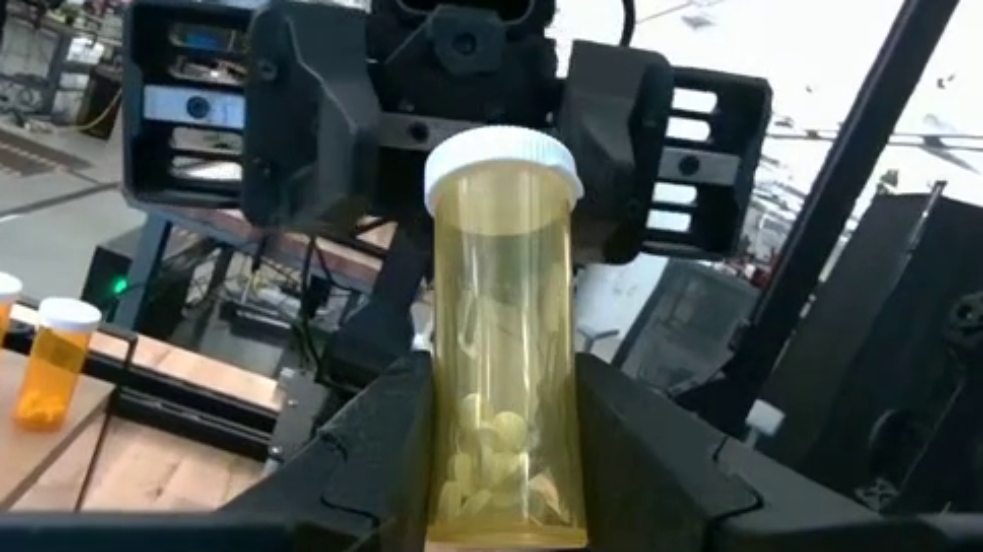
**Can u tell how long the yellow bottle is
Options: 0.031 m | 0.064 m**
0.064 m

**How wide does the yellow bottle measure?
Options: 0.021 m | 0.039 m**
0.021 m

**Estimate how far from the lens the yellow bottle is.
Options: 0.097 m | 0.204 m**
0.097 m

